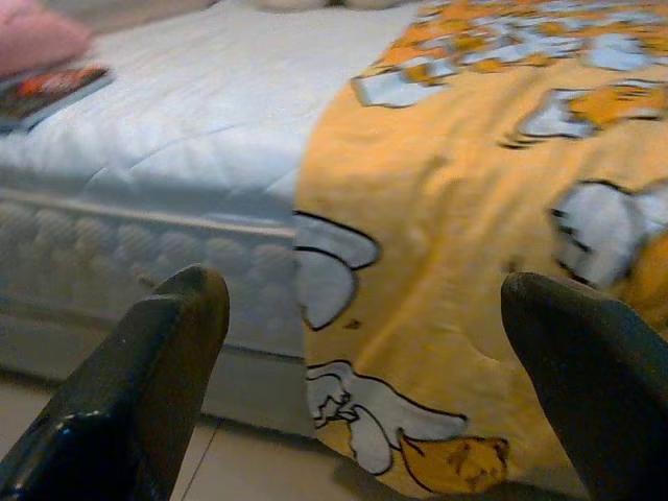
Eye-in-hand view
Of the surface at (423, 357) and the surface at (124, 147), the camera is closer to the surface at (423, 357).
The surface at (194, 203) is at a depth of 51 centimetres.
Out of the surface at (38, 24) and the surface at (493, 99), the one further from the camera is the surface at (38, 24).
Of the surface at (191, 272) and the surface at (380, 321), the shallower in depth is the surface at (191, 272).
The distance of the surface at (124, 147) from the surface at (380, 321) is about 40 centimetres.
